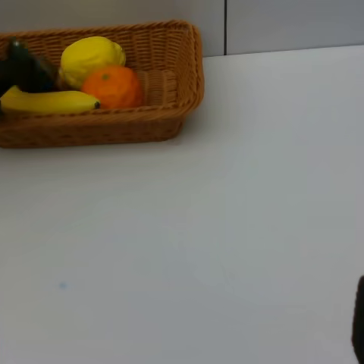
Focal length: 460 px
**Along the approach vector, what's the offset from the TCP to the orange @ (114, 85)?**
Roughly 44 centimeters

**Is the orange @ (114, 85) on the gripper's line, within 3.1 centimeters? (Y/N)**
N

